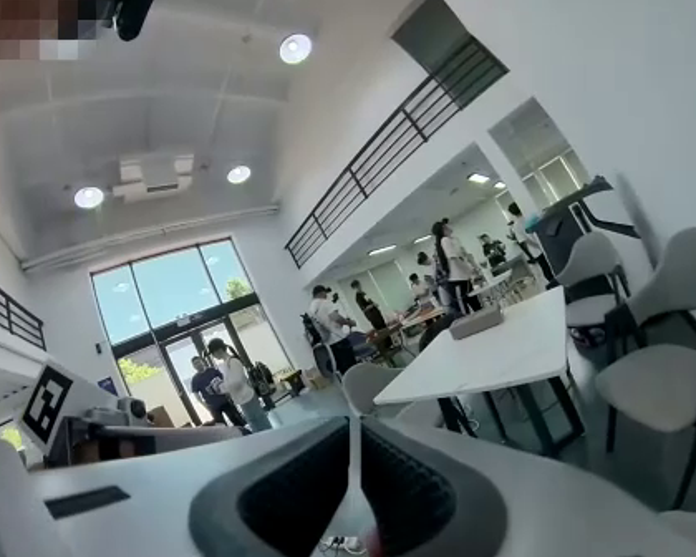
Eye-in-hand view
**i need the depth for the spot at 549,244
Roughly is fine.**
Approximately 150 centimeters.

**Camera-wise, the spot at 559,325 or the table at pixel 486,350, which is closer?**
The spot at 559,325.

**What is the depth value of the spot at 264,82? Roughly is fine.**
Approximately 399 centimeters.

**Distance from the table at pixel 486,350 to the spot at 246,269? Roughly is fine.**
Approximately 562 centimeters.

**Which object has the greater depth, the spot at 541,226 or the spot at 251,252?**
The spot at 251,252.

